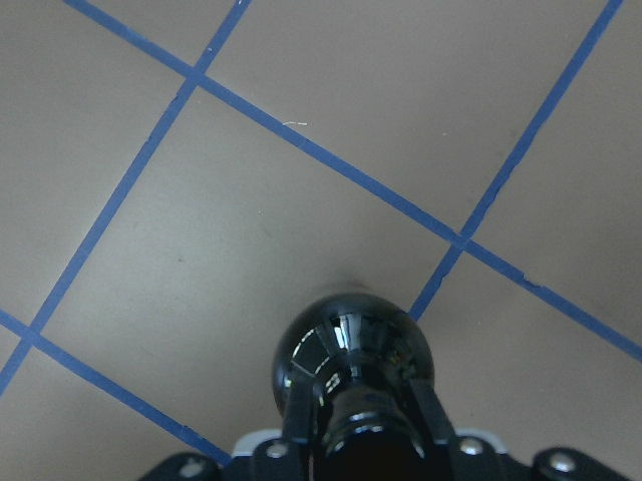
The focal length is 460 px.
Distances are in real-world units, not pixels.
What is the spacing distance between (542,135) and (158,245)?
30.5cm

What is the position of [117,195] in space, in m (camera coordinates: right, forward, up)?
(-0.161, 0.359, 0.034)

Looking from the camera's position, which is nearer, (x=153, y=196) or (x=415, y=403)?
(x=415, y=403)

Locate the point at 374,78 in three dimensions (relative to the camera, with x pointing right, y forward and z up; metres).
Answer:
(0.038, 0.355, 0.124)

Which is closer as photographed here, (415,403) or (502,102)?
(415,403)

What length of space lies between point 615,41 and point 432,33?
139 mm

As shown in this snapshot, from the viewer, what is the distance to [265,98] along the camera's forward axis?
1.170 feet

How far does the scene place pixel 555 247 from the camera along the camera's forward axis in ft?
1.159

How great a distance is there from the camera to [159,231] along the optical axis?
358 millimetres

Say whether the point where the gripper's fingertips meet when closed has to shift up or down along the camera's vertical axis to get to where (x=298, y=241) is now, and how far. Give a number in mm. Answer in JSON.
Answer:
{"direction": "up", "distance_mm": 58}

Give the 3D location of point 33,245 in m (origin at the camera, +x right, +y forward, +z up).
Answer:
(-0.227, 0.360, -0.004)

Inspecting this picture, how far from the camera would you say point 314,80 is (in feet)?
1.168

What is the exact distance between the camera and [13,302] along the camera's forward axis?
0.360 m

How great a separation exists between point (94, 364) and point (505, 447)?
0.322 m

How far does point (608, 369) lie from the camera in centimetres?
35.3

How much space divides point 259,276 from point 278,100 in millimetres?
136

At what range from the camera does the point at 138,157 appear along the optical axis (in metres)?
0.358

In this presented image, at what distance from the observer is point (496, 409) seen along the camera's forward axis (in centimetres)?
35.4

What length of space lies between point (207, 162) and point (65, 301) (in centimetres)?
15.4

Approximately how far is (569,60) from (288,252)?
0.259m

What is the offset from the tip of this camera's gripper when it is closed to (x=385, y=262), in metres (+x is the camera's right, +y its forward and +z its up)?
(0.034, 0.195, 0.041)

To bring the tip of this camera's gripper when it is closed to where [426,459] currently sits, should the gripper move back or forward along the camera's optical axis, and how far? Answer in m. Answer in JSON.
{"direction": "back", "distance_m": 0.035}

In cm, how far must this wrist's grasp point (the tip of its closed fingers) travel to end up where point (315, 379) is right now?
3.3

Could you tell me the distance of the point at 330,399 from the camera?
16.7 centimetres
